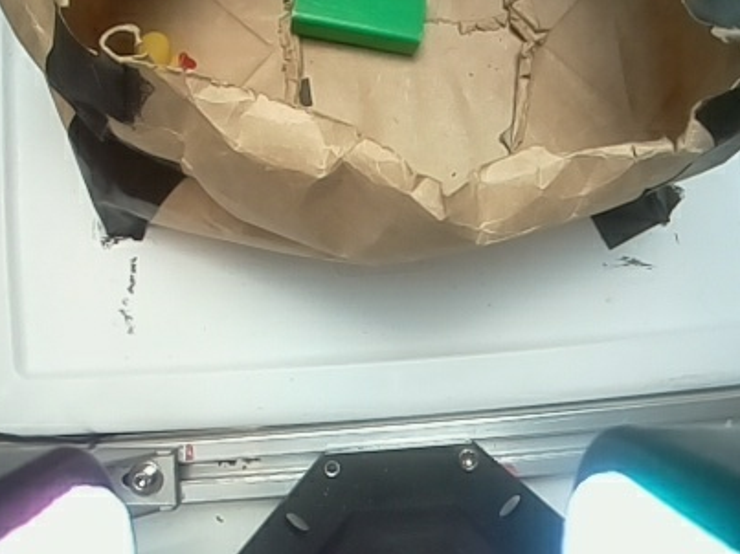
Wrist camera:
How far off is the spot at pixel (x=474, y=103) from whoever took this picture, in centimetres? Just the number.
32.2

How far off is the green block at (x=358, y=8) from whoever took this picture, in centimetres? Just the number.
31.2

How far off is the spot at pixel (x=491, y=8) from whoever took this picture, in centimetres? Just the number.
32.7

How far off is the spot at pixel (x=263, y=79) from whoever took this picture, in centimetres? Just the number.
31.8

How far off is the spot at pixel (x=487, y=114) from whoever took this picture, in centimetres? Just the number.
32.2

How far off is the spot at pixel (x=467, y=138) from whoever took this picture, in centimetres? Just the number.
32.0

